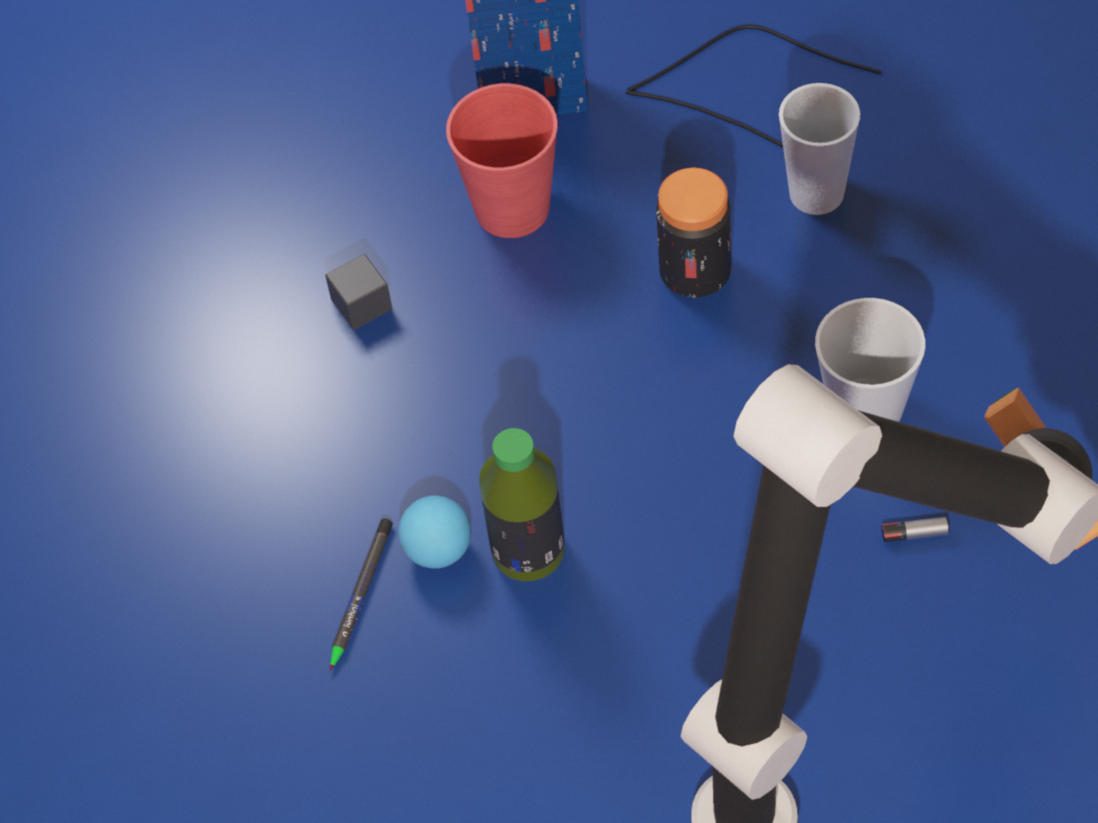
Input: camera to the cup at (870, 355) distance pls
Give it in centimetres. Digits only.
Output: 206
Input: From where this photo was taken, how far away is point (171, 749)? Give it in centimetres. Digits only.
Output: 194
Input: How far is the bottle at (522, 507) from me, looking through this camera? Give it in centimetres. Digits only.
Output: 191
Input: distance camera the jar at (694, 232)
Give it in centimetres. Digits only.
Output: 206
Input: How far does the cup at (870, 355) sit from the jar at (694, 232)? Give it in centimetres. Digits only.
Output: 17
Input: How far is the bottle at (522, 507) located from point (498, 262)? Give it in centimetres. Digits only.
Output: 33
